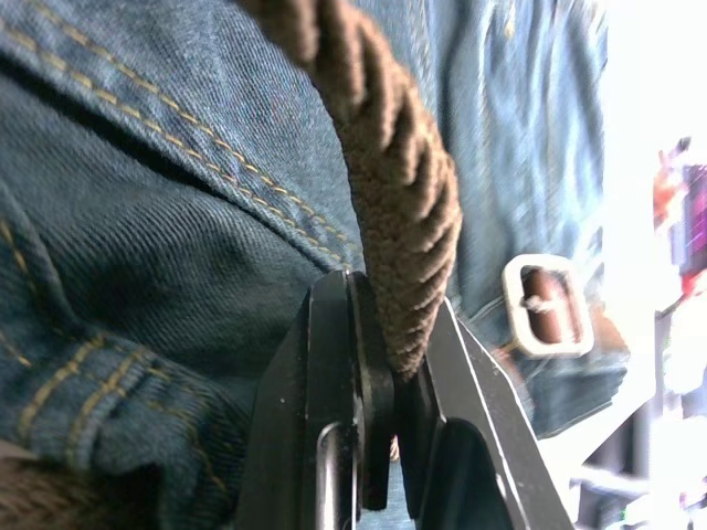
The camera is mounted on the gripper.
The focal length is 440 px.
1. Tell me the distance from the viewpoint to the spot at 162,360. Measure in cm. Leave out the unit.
7.9
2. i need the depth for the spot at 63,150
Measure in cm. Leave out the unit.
7.1
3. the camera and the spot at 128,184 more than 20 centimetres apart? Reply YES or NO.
NO
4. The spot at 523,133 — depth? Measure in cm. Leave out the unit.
22.1
